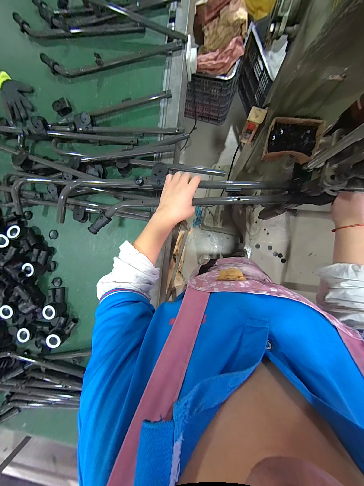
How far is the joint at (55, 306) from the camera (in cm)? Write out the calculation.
Opposite edges: (52, 288), (52, 319)
Physical span ≈ 11.3 cm
Span in the image = 319 − 288 = 31 px
Focal length ≈ 160 px
Depth = focal length × physical span / span in the image = 160 × 11.3 / 31 = 58.3 cm
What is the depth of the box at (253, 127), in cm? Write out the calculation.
Opposite edges: (259, 108), (245, 144)
Physical span ≈ 13.4 cm
Span in the image = √((259 − 245)² + (144 − 108)²) = 39 px
Depth = focal length × physical span / span in the image = 160 × 13.4 / 39 = 55.0 cm
